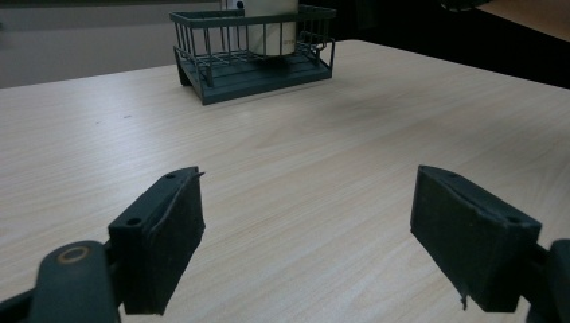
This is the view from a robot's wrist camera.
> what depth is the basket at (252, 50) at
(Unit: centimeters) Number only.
47.8
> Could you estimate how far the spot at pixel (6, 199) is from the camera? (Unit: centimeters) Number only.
23.0
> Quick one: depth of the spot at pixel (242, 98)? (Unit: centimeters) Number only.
42.9
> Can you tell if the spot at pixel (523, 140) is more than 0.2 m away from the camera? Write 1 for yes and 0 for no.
1
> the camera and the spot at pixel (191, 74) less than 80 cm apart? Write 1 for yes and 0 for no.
1
